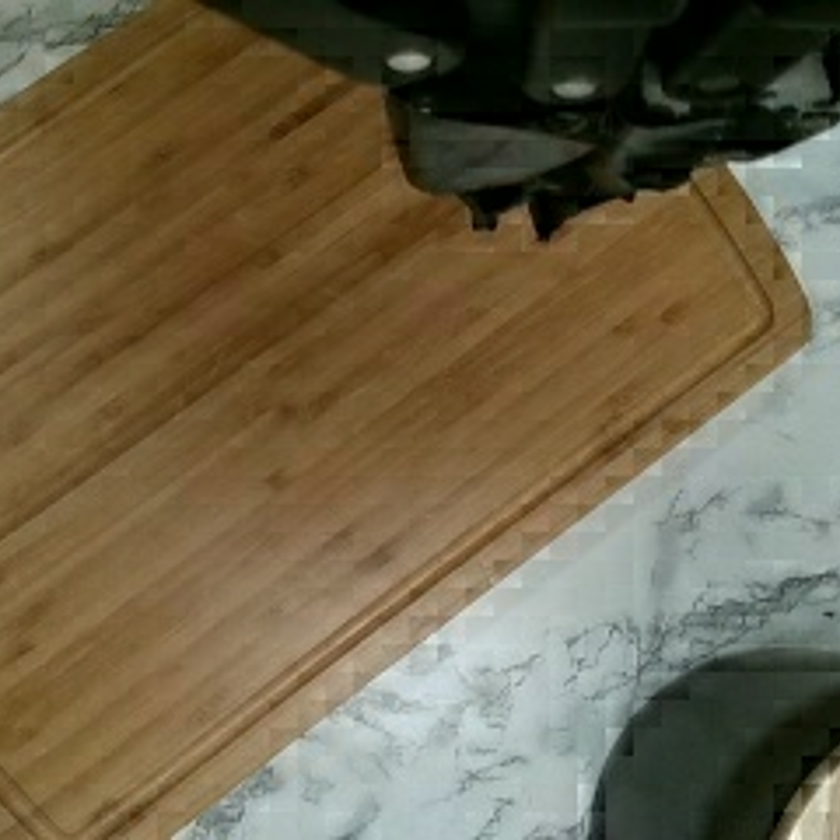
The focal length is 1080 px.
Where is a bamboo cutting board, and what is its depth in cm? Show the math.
Pixel: (236, 435)
Endpoints: (46, 73), (430, 629)
Span in the image = √((430 - 46)² + (629 - 73)²) = 676 px
Actual span ≈ 29.6 cm
Distance from the camera = focal length × actual span / span in the image = 1080 × 29.6 / 676 = 47.3 cm
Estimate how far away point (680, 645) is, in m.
0.452
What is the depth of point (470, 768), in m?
0.443
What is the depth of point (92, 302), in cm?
46.4
